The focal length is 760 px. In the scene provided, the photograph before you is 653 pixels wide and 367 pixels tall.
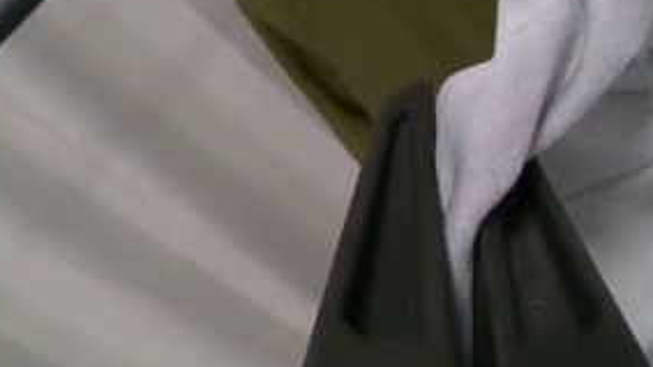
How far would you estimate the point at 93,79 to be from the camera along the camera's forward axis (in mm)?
1051

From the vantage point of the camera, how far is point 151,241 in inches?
46.35

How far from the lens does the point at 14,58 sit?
0.986 metres

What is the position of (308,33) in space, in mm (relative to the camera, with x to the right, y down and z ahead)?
(-13, -126, 619)

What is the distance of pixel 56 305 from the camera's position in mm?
1150

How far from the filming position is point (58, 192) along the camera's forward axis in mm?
1088

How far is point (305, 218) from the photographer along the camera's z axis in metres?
1.287

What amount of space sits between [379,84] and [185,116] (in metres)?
0.554

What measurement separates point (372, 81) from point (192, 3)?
522 mm

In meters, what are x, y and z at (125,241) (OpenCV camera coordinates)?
(-0.297, 0.085, 1.158)

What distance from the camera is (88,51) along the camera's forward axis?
1036 mm

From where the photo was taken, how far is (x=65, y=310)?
1158mm

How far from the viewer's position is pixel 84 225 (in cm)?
112.3

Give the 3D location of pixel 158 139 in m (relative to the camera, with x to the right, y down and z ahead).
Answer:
(-0.243, -0.066, 1.121)
